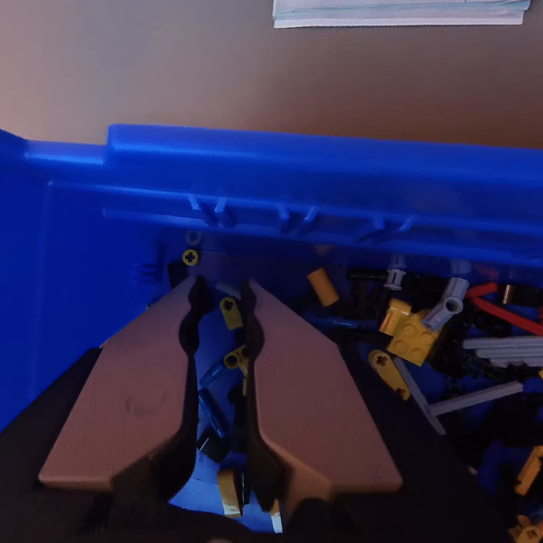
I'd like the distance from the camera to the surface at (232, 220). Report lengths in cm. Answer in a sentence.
The surface at (232, 220) has a depth from the camera of 11.0 cm.
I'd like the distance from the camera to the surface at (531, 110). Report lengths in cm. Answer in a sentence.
The surface at (531, 110) has a depth from the camera of 17.3 cm.
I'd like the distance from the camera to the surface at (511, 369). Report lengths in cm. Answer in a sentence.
The surface at (511, 369) has a depth from the camera of 16.0 cm.
